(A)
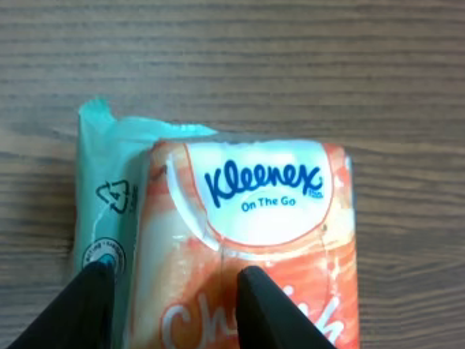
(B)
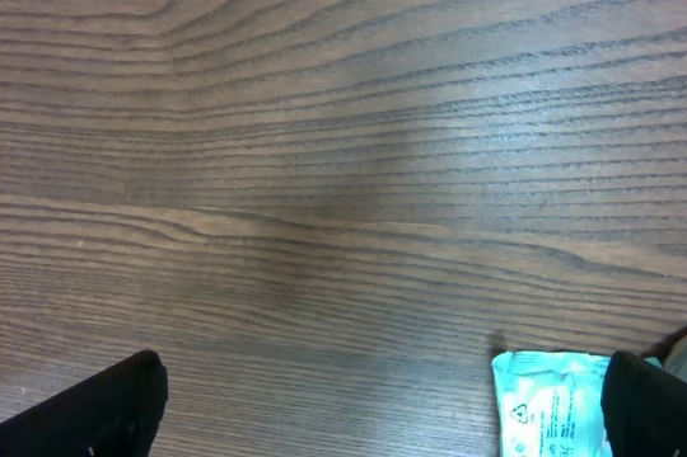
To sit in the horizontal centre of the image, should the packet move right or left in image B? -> Left
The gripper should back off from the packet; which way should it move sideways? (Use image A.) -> Right
